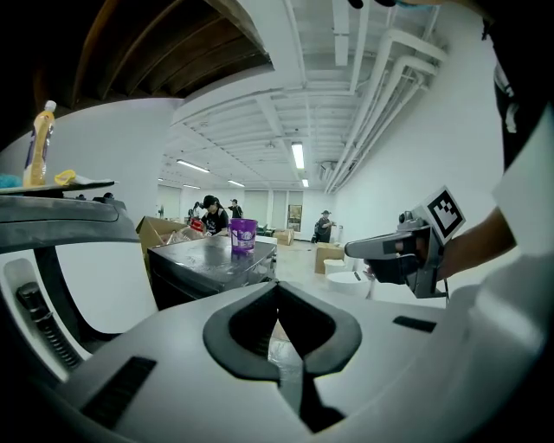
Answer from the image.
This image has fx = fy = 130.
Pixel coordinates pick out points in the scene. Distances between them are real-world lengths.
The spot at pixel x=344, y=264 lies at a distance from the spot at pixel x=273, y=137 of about 2.83 m.
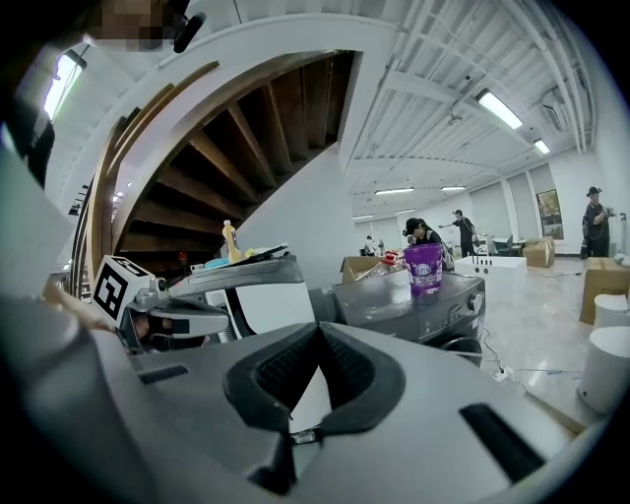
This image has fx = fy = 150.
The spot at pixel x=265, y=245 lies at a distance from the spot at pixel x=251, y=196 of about 0.58 m.
